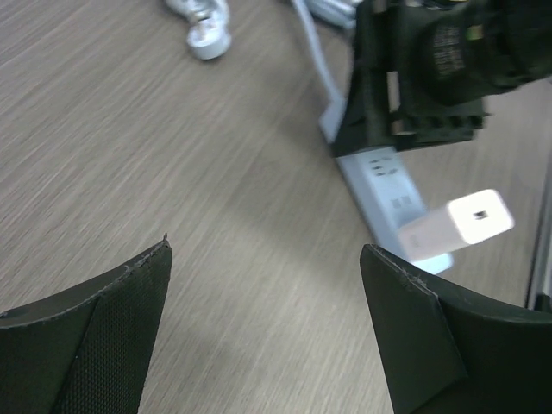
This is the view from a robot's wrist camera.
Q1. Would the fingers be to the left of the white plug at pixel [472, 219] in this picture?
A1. Yes.

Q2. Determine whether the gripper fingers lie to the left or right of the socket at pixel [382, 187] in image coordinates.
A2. left

